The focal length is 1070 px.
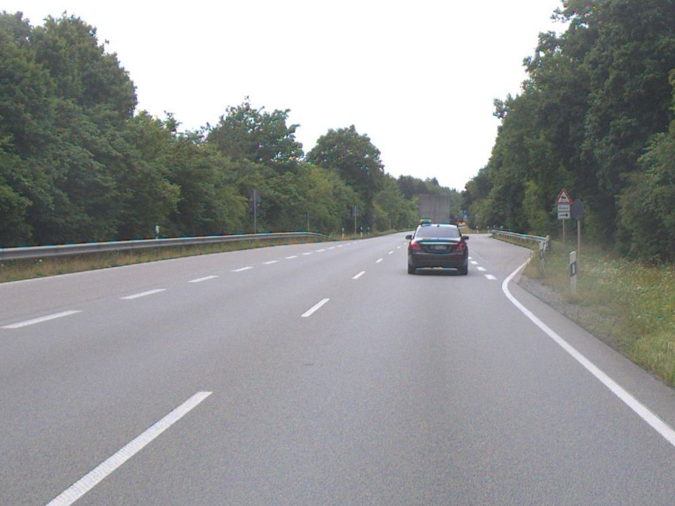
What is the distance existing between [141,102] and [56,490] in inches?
1839

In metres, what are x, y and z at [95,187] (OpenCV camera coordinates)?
(-9.60, -2.53, 44.04)

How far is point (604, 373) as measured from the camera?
10.9 metres

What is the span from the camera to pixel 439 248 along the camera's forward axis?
100 ft

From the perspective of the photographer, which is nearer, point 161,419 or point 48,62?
point 161,419

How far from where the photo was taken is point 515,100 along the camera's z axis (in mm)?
76666

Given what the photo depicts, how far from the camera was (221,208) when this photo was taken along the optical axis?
63.9 metres

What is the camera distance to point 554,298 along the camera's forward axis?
22.3 m

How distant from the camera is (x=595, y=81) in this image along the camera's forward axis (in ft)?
157

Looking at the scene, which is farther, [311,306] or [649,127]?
[649,127]

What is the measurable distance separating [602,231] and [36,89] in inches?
1190

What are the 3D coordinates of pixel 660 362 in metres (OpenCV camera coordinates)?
(3.45, 1.12, 11.23)

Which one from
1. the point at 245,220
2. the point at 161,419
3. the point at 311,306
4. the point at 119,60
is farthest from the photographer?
the point at 245,220

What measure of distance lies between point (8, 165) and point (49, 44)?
35.9 ft

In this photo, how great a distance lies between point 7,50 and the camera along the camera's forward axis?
38.1 metres

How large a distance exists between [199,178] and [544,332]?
48.5 meters

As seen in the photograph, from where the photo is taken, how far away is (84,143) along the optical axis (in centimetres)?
4454

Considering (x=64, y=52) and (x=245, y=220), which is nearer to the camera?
(x=64, y=52)

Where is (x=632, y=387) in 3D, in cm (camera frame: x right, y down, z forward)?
(276, 121, 991)

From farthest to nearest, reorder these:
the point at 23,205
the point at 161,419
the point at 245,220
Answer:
the point at 245,220 → the point at 23,205 → the point at 161,419

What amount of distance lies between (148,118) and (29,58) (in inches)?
558

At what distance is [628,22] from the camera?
1756 inches

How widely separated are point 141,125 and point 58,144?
1542 cm
